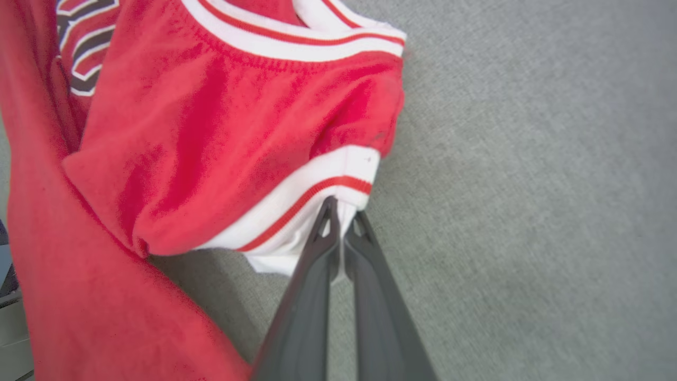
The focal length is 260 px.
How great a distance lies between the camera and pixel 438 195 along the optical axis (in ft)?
0.45

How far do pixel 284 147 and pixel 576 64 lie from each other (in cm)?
17.6

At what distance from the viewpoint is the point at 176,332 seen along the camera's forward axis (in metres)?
0.11

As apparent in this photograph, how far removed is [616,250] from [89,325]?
27.6 centimetres

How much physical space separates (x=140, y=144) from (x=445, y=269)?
0.501 ft

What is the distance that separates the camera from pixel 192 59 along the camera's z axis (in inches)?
4.47

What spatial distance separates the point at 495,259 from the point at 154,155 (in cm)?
17.0

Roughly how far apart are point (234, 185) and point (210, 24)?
3.07 inches

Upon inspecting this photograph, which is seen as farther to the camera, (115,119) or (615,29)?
(615,29)

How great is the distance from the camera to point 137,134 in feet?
0.33

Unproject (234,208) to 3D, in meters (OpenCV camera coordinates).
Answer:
(-0.040, 0.008, 0.099)

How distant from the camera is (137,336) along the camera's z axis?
0.373 feet

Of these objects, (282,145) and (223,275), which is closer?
(282,145)

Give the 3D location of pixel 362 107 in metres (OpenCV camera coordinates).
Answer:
(0.010, -0.034, 0.108)

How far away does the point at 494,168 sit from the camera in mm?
138

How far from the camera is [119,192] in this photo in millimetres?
98

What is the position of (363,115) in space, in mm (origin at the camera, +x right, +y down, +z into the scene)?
(11, -30, 106)

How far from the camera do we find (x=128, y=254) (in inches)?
4.23

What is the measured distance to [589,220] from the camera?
5.47 inches
